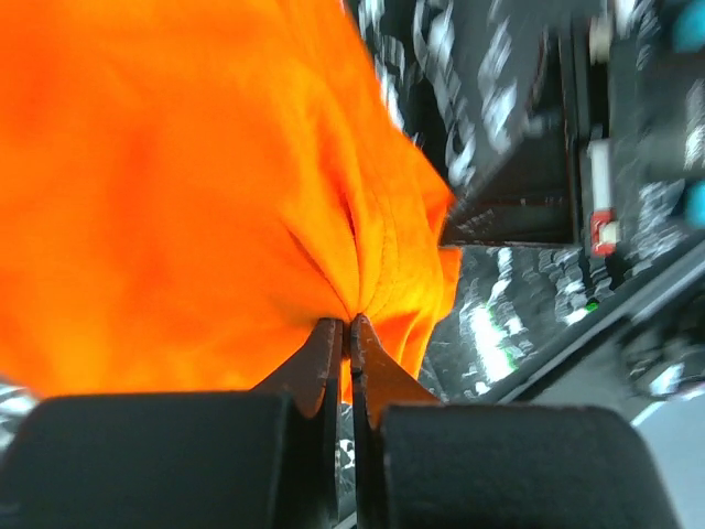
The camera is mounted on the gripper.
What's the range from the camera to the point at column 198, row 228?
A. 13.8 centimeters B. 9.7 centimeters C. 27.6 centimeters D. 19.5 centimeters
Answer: D
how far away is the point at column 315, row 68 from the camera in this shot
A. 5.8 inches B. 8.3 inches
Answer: B
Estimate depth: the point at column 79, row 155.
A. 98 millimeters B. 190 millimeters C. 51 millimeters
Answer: B
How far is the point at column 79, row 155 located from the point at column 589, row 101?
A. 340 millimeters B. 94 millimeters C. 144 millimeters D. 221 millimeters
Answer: D
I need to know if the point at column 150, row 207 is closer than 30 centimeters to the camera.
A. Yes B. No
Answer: A
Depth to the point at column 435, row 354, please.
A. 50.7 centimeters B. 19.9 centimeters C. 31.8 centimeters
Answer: C
